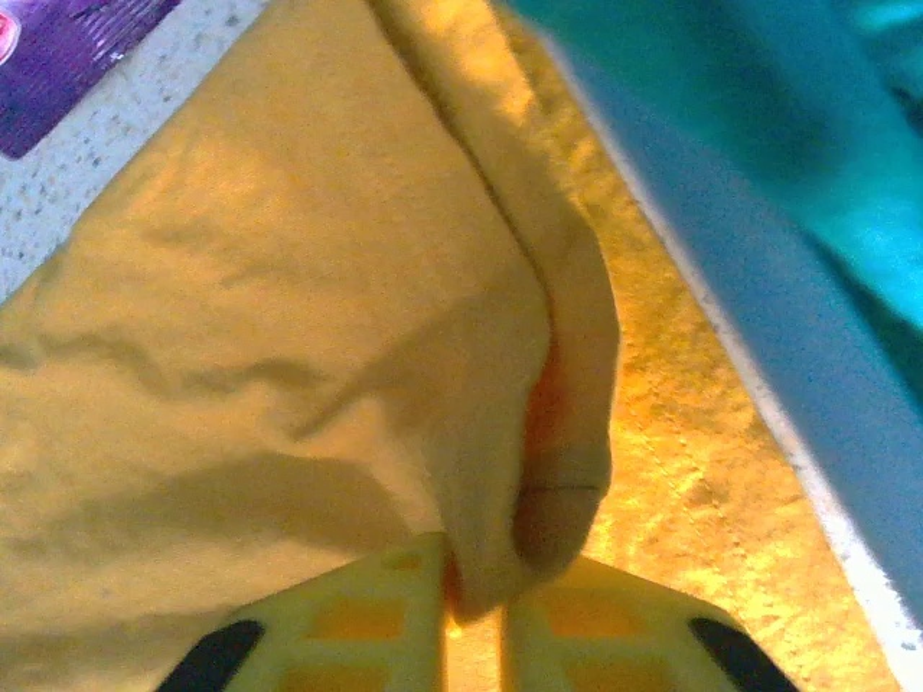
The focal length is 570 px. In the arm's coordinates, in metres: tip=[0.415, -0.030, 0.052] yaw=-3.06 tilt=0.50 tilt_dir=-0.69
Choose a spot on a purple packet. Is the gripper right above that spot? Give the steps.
Purple packet: at (59, 43)
Where the gripper would land: (533, 484)
Error right in the image ≈ -0.130 m
Error up in the image ≈ 0.112 m
Image right, in the arm's axes = (cos(yaw), sin(yaw)) = (cos(-3.06), sin(-3.06)) = (-0.997, -0.082)
Image up, in the arm's axes = (-sin(yaw), cos(yaw)) = (0.082, -0.997)
Move = error right × image right + error up × image up = -0.130 × (-0.997, -0.082) + 0.112 × (0.082, -0.997) = (0.139, -0.101) m
Goal = tip + move = (0.415, -0.030) + (0.139, -0.101) = (0.554, -0.131) m
Length of the move = √(0.139² + (-0.101)²) = 0.172 m
Lined up (within 0.02 m)? 0.172 ≥ 0.02, so no
